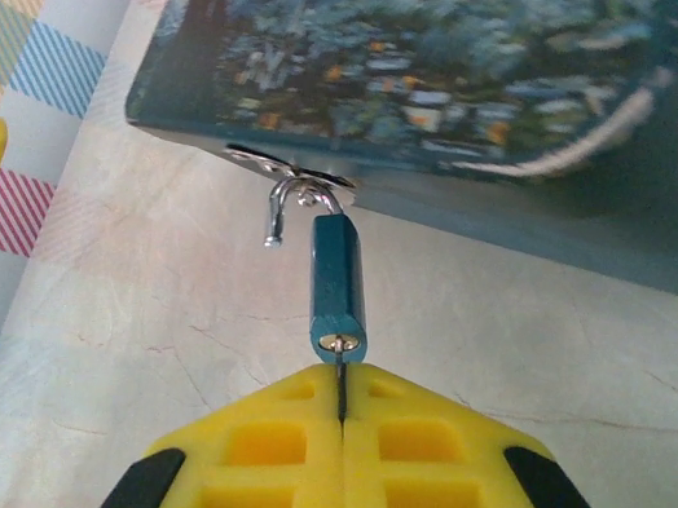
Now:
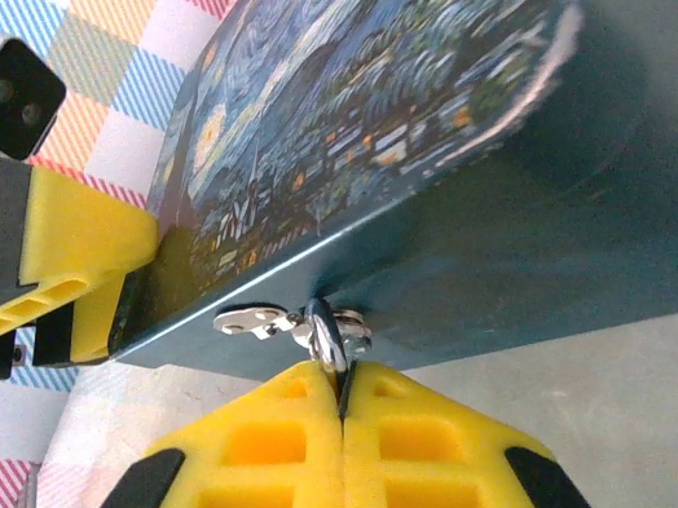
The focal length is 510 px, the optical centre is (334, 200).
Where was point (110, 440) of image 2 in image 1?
[42, 435]
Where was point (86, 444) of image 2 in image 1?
[4, 453]
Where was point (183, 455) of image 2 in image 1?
on the gripper
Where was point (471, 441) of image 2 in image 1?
on the gripper
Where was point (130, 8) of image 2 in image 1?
out of view
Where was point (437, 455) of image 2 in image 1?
on the gripper
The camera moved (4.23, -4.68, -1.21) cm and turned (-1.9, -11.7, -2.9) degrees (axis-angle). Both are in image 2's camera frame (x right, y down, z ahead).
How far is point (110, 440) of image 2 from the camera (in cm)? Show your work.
Same point in image 1: (42, 435)
Lens distortion: small
With the camera's turn undone = (42, 435) rotated by (1.9, 11.7, 2.9) degrees = (161, 384)
Disparity in y = 384 - 440 = -56 px
Pixels from centre = 384 - 200 = 184 px
Depth = (focal length * move down - pixels from centre * move ahead) / disparity = (510 * (-4.68) - 184 * (-1.21)) / (-56) = (-2386.8 - (-222.64)) / (-56) = -2164.16 / (-56) = 38.6 cm
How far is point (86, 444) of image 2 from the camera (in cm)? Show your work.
Same point in image 1: (4, 453)
Lens distortion: small
With the camera's turn undone = (4, 453) rotated by (1.9, 11.7, 2.9) degrees = (129, 396)
Disparity in y = 396 - 444 = -48 px
Pixels from centre = 396 - 200 = 196 px
Depth = (focal length * move down - pixels from centre * move ahead) / disparity = (510 * (-4.68) - 196 * (-1.21)) / (-48) = (-2386.8 - (-237.16)) / (-48) = -2149.64 / (-48) = 44.8 cm
